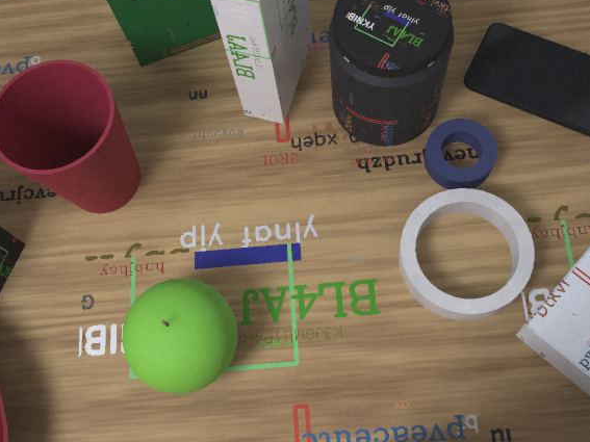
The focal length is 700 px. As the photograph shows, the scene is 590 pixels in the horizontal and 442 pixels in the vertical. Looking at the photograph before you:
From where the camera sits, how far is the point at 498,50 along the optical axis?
59.4cm

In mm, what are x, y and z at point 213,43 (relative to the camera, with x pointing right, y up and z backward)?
(-73, 159, -629)

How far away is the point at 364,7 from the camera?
19.20 inches

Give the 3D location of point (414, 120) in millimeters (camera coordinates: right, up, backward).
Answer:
(92, 78, -541)

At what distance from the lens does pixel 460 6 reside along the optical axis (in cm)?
62.2

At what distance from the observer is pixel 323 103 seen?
0.599 meters

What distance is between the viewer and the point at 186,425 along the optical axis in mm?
517

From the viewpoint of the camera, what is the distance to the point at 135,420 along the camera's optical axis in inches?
20.50

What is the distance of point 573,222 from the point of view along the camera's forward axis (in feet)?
1.792

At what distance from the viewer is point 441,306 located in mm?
508

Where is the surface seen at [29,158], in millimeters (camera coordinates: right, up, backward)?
(-200, 47, -529)

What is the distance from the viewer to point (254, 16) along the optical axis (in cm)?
45.8
